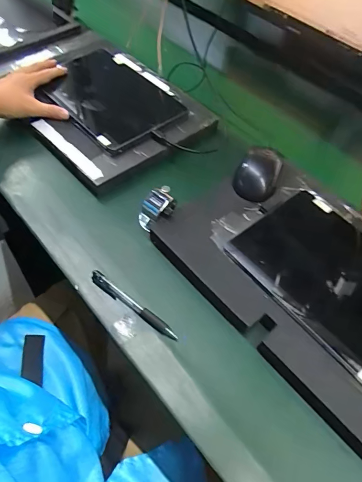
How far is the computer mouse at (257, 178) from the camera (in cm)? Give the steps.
Edges: (266, 147), (248, 201)
Actual size parallel to the image plane ≈ 8.6 cm
Size in pixels = √((266 - 248)² + (201 - 147)²) = 57 px
Focal length ≈ 350 px
Distance from the camera = focal length · actual size / size in pixels = 350 · 8.6 / 57 = 52.8 cm
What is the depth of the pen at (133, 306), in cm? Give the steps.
Edges: (92, 274), (177, 340)
Actual size parallel to the image plane ≈ 13.4 cm
Size in pixels = √((177 - 92)² + (340 - 274)²) = 108 px
Distance from the camera = focal length · actual size / size in pixels = 350 · 13.4 / 108 = 43.4 cm
